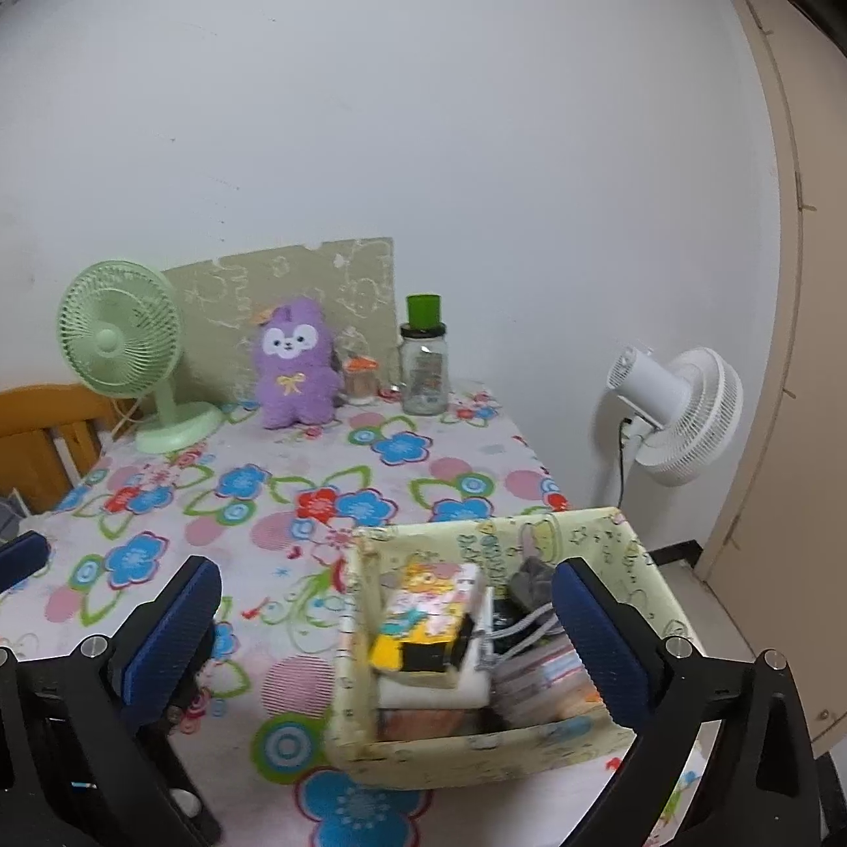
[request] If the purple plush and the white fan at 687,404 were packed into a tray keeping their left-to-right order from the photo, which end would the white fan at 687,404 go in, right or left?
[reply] right
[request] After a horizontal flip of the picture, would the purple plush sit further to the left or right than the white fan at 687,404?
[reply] right
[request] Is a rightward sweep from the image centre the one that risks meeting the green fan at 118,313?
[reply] no
